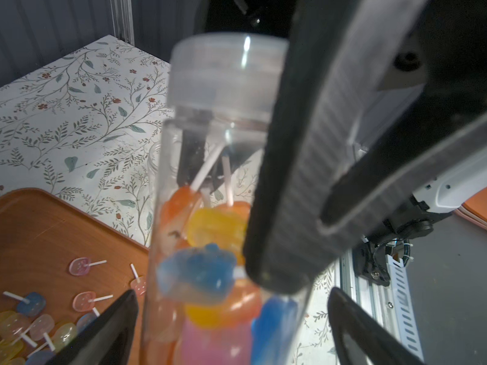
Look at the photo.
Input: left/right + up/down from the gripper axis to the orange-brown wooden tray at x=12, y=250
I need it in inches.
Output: 10.8 inches to the left, 3.9 inches down
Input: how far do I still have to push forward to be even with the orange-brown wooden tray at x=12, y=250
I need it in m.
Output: 0.131 meters
